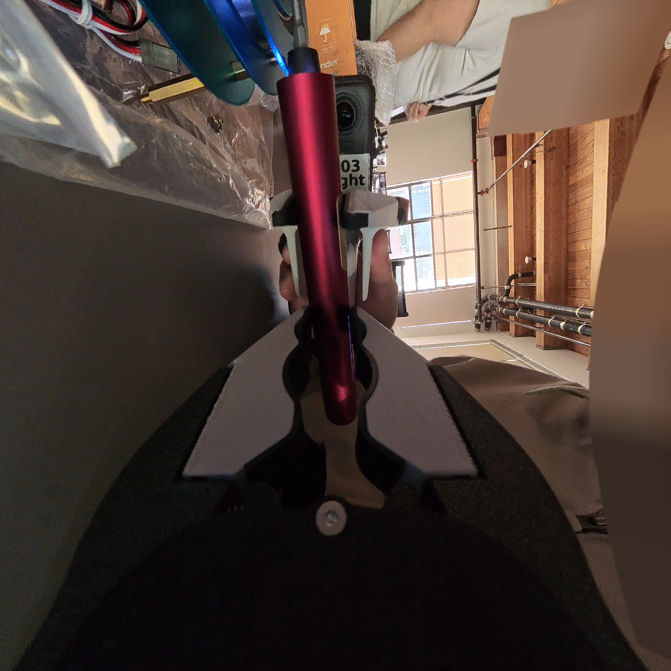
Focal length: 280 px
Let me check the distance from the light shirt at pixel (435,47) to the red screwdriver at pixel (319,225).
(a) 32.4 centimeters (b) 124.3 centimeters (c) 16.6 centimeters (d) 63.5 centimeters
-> b
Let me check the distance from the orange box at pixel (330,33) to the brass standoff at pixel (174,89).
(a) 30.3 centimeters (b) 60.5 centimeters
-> a
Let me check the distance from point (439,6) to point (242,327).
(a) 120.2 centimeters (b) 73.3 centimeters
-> a
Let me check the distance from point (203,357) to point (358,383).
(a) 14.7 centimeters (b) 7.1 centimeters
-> a
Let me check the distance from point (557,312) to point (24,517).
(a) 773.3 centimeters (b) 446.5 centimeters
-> b
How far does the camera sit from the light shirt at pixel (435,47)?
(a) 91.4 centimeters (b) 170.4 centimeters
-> a
